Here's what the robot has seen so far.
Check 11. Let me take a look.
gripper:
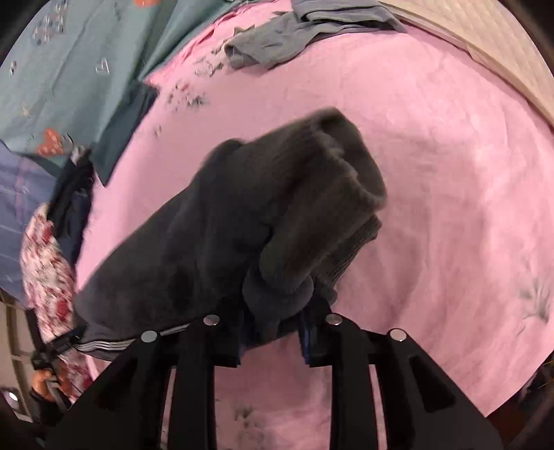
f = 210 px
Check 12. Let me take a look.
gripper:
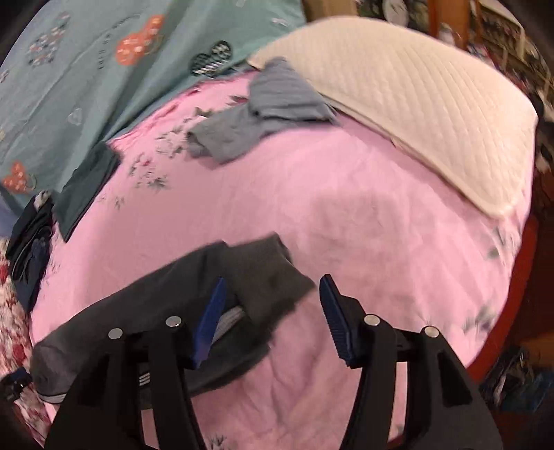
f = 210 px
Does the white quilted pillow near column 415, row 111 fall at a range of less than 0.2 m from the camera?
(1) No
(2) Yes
1
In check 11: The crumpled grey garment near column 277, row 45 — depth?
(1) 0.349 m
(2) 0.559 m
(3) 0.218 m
3
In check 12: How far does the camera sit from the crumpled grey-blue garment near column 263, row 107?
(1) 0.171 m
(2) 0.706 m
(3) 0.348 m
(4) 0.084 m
3
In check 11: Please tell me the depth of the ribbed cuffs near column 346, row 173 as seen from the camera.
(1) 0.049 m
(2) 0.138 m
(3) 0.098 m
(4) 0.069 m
4
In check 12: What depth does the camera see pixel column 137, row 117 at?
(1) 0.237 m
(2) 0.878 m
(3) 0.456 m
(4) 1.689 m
3
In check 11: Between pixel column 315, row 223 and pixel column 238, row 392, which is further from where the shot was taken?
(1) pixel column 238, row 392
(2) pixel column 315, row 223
1
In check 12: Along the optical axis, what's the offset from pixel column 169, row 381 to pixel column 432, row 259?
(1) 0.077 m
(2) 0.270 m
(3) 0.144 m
3
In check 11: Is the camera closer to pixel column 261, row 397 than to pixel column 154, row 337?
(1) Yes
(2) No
2
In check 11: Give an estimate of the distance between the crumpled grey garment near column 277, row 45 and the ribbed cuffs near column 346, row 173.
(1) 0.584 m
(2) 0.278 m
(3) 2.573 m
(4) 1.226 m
2
